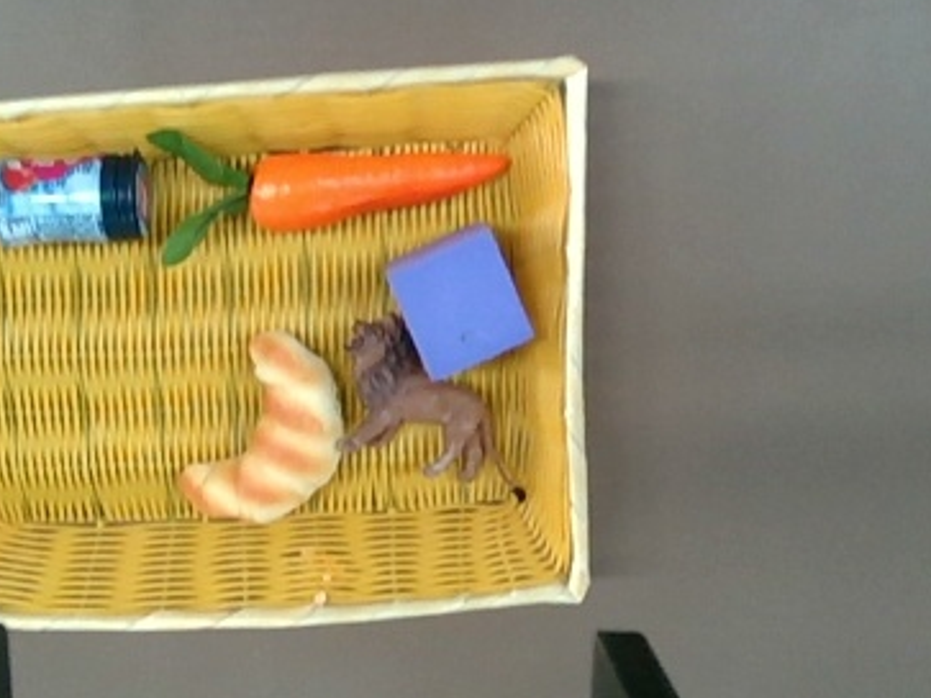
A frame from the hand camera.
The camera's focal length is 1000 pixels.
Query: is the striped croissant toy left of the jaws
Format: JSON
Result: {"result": true}
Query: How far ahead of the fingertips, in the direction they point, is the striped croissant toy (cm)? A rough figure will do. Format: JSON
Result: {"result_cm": 39}
